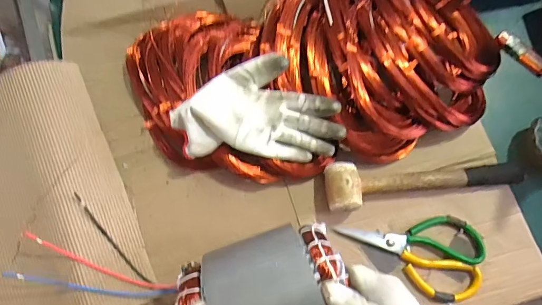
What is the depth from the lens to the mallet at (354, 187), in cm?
48.7
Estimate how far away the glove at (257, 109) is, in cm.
47.4
